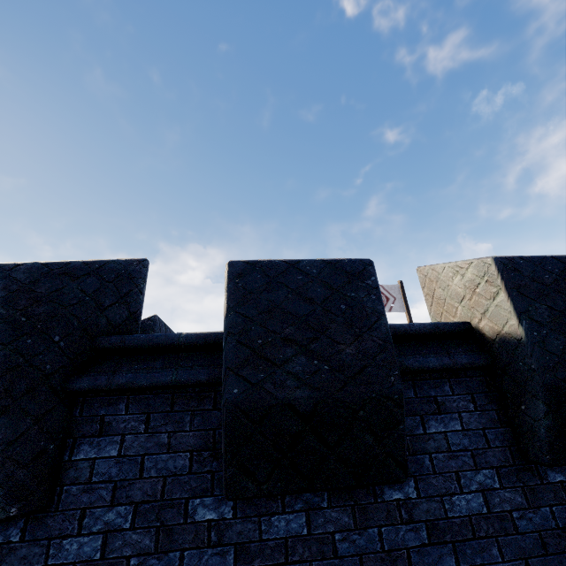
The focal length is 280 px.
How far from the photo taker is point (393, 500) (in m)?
2.29

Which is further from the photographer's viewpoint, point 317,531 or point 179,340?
point 179,340

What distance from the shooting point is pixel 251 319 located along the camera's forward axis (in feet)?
7.47

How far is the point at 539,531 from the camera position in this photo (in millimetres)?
2289

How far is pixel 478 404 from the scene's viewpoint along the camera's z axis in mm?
2664

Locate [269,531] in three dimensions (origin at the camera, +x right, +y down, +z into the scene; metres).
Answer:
(-0.10, 1.88, 2.14)

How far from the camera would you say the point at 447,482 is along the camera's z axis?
2.38 meters

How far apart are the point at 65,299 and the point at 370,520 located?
3.17 metres

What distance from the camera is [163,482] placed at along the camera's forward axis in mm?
2205

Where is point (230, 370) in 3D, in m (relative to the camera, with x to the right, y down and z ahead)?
(-0.39, 0.65, 2.10)

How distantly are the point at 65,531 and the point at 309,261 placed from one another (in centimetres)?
272

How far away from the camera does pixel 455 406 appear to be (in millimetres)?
2639

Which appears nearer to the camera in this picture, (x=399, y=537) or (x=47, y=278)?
(x=399, y=537)

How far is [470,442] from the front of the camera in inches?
99.2

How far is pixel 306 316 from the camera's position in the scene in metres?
2.33

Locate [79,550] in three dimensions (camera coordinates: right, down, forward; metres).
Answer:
(-1.44, 1.89, 2.00)

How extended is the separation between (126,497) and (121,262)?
214 cm

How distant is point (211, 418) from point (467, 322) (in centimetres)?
277

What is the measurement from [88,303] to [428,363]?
328cm

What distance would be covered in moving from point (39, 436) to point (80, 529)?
0.74 metres
